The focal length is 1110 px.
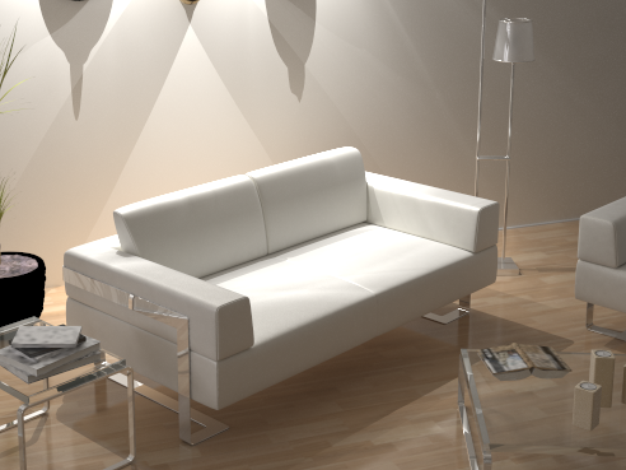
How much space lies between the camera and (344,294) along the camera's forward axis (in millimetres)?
4488

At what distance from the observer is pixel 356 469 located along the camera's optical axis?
3.99 metres

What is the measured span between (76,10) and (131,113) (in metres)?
0.58

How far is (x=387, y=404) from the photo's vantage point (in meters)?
4.46

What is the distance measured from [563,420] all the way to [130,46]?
278 centimetres

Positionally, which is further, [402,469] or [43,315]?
[43,315]

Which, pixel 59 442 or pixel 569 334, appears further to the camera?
pixel 569 334

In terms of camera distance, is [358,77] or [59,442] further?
[358,77]

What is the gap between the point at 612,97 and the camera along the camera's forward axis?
6616 millimetres

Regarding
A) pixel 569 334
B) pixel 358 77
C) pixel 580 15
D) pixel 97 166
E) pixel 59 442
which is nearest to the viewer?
pixel 59 442

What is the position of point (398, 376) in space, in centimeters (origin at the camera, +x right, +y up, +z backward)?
(35, -58, -470)

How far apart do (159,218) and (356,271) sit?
2.85 feet

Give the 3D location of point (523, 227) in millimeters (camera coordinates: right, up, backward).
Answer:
(1222, 52, -6622)

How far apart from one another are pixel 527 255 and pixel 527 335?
1.10 meters

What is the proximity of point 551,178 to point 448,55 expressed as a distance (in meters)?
1.05

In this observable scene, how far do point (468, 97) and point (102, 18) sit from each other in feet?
6.97

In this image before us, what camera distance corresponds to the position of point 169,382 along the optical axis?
4116 millimetres

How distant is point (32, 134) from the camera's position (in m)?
5.31

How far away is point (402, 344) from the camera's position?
16.4ft

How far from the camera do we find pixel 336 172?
5.21m

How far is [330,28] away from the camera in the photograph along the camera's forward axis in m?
5.77

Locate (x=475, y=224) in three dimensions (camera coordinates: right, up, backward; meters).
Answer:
(0.71, 0.05, -5.00)

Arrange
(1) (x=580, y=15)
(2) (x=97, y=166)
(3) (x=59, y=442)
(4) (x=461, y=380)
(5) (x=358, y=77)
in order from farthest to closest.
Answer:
(1) (x=580, y=15)
(5) (x=358, y=77)
(2) (x=97, y=166)
(4) (x=461, y=380)
(3) (x=59, y=442)
